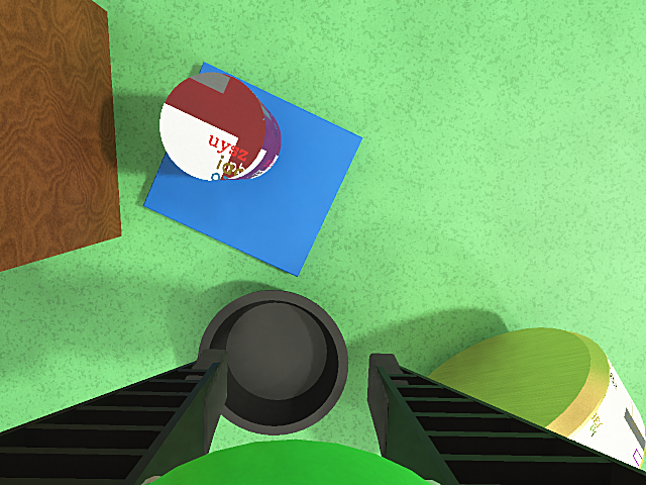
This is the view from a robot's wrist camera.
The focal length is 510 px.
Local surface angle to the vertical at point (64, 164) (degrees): 0
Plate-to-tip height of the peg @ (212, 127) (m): 0.056
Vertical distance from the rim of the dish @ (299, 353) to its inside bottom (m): 0.015
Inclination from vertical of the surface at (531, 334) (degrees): 0
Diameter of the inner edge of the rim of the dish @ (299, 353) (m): 0.056
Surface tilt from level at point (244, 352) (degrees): 0
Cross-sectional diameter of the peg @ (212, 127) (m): 0.033
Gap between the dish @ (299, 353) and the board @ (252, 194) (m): 0.008
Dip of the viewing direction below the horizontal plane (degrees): 83
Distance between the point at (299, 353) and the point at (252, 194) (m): 0.074
